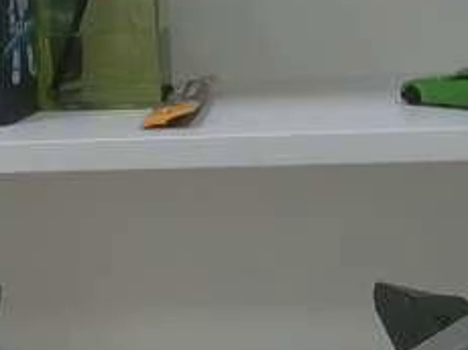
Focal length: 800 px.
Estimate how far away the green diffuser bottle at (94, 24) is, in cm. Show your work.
Physical size ≈ 9.0 cm
Edge pixels: (36, 28), (164, 21)
Size in pixels = √((164 - 36)² + (28 - 21)²) = 128 px
Distance from the camera = focal length × physical size / size in pixels = 800 × 9.0 / 128 = 56.2 cm
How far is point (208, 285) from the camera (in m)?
0.706
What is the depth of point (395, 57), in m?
0.655
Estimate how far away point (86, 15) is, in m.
0.552
